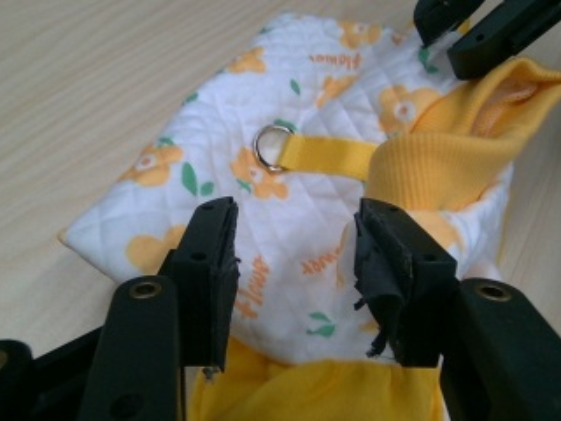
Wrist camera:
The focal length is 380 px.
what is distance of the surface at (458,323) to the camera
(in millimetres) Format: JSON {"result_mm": 69}
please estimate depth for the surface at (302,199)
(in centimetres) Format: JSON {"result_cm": 16.3}
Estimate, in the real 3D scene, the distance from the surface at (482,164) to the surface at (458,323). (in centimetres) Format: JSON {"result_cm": 7.0}
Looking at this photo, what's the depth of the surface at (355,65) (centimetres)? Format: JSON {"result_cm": 20.6}
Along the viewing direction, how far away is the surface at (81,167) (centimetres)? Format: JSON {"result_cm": 17.8}
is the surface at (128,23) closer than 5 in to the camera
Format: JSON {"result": false}
